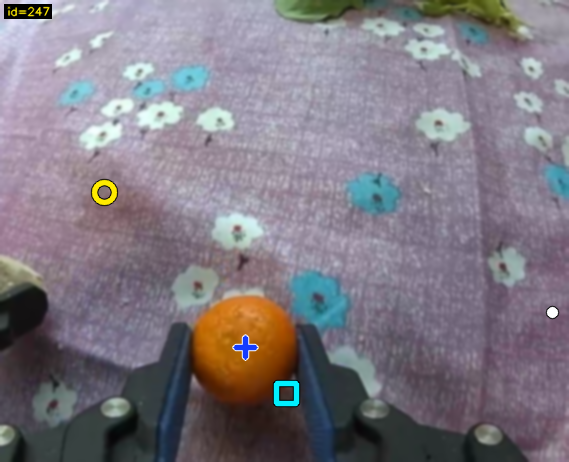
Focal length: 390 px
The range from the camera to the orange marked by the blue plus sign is 105 mm.
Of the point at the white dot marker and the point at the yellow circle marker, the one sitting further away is the point at the yellow circle marker.
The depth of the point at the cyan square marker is 129 mm.
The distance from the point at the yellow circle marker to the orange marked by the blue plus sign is 120 mm.
